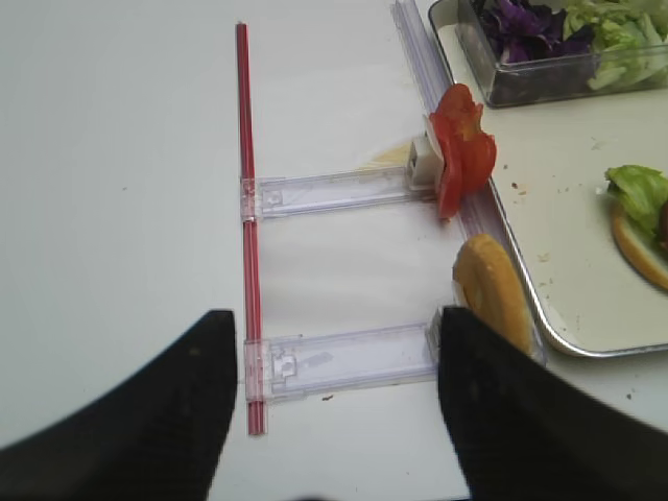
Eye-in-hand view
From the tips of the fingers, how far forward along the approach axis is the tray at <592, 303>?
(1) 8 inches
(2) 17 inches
(1) 8 inches
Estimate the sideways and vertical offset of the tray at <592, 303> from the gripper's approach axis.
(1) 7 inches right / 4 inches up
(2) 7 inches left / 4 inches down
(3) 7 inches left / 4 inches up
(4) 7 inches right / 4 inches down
(4) 7 inches right / 4 inches down
